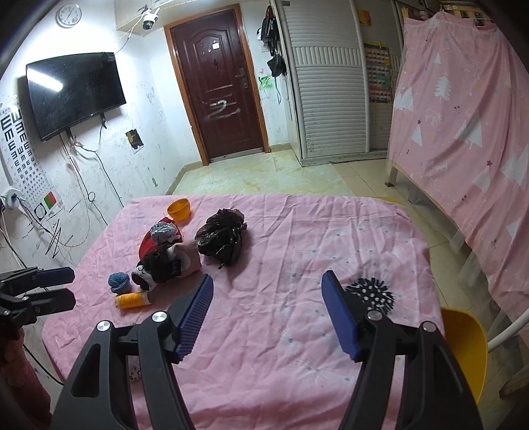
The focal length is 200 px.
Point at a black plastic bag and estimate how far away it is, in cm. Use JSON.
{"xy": [219, 239], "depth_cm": 22.6}
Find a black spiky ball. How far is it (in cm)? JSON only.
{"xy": [375, 294], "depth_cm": 17.0}
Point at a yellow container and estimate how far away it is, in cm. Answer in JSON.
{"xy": [179, 209], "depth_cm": 32.8}
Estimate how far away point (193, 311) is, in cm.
8.5
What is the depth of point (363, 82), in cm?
142.3
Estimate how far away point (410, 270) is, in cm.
17.3
